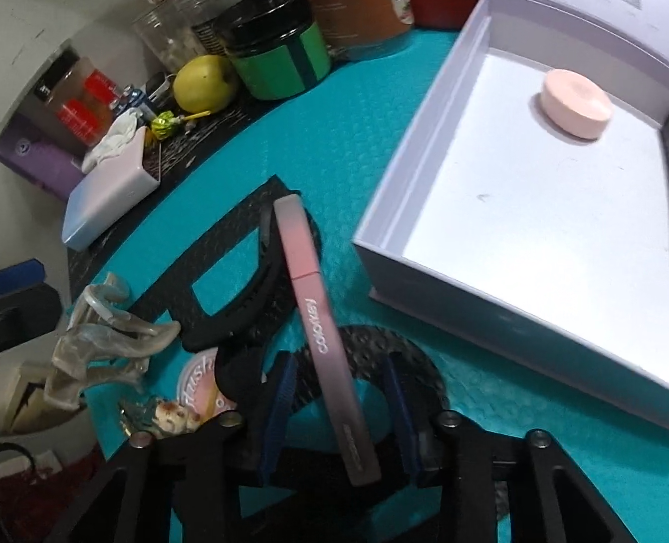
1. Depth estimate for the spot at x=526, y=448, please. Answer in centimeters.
6.0
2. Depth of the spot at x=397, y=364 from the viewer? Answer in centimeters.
10.5
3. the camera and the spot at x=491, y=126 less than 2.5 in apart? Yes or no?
No.
